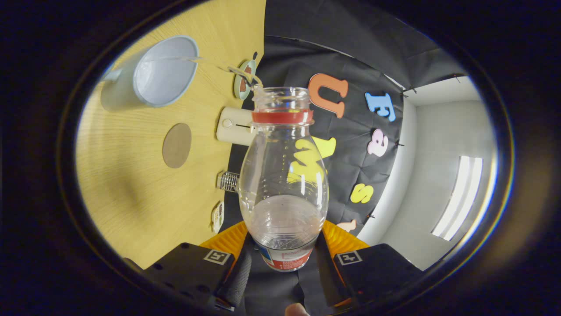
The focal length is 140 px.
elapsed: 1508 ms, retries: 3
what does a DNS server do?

It translates domain names into IP addresses.

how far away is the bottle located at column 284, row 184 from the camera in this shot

8.2 cm

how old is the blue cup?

can't tell from a photo

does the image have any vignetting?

yes, heavy dark edges

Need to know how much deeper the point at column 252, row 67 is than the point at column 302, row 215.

45.1 cm

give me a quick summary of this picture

A fisheye wrist view of a gripper with a clear bottle in front of it, with a wooden table and light blue cup on one side and colorful letters on a black backdrop on the other.

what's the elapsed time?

The elapsed time is 1508 ms.

